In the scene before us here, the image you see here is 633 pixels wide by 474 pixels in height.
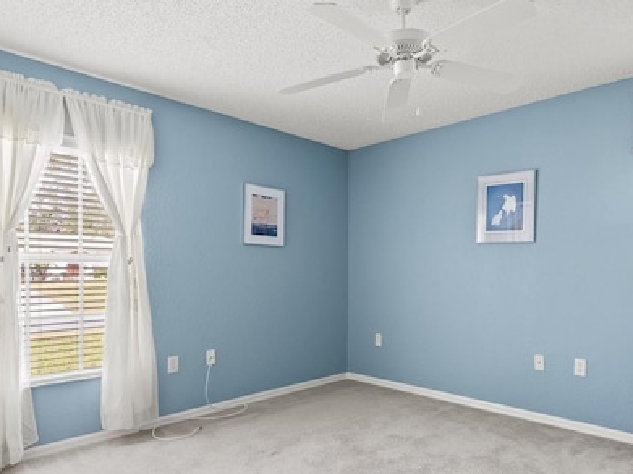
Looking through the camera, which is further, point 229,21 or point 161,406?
point 161,406

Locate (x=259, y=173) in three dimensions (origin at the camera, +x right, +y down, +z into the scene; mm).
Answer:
(-464, -528, 4351)

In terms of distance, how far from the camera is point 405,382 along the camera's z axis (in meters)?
4.43

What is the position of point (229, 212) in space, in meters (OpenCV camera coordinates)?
(-0.69, -0.19, 4.12)

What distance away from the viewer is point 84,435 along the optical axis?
3.26 m

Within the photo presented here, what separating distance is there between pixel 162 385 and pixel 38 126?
1865 millimetres

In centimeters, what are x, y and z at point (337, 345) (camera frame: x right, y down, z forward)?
(22, 110, 493)

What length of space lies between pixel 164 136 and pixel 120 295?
3.89 feet

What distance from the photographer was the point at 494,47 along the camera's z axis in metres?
2.74

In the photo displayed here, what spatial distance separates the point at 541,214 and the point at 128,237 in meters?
2.91

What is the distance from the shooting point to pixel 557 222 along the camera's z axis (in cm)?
344

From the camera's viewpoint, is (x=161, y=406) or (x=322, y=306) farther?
(x=322, y=306)

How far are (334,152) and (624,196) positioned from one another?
8.91ft

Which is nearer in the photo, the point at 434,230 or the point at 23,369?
the point at 23,369

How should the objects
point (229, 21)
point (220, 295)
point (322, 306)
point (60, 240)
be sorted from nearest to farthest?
1. point (229, 21)
2. point (60, 240)
3. point (220, 295)
4. point (322, 306)

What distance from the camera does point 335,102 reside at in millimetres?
3738

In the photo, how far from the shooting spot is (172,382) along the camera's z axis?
12.2 feet

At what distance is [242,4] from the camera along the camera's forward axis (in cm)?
246

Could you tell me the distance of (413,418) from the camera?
3.58 meters

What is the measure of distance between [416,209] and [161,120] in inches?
86.8

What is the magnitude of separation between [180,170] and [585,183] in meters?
2.91

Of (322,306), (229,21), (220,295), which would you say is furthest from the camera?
(322,306)

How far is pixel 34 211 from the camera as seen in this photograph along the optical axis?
3201 millimetres
